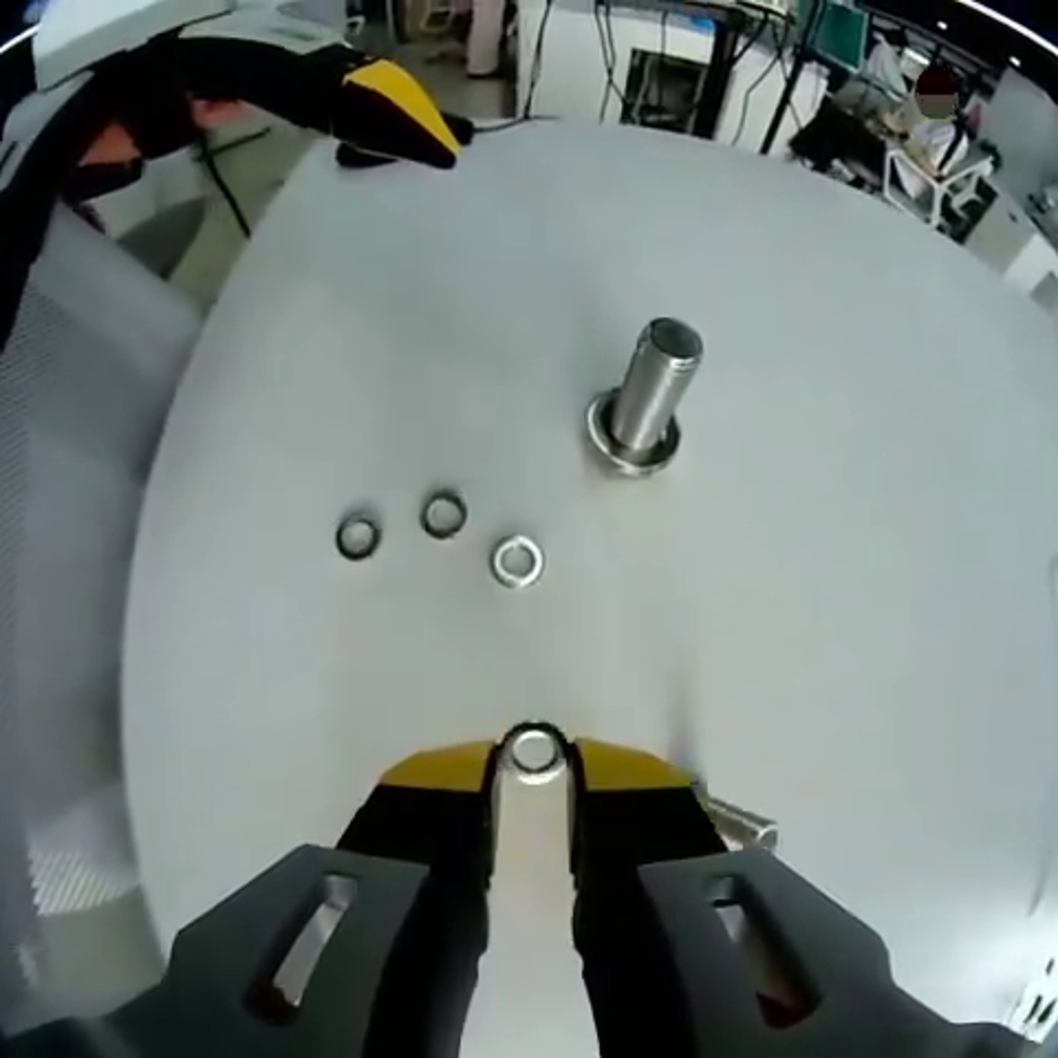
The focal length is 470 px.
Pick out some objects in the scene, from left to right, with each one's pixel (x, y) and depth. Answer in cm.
- silver metal bolt: [633, 426], 15.3 cm
- silver metal bolt: [741, 825], 9.6 cm

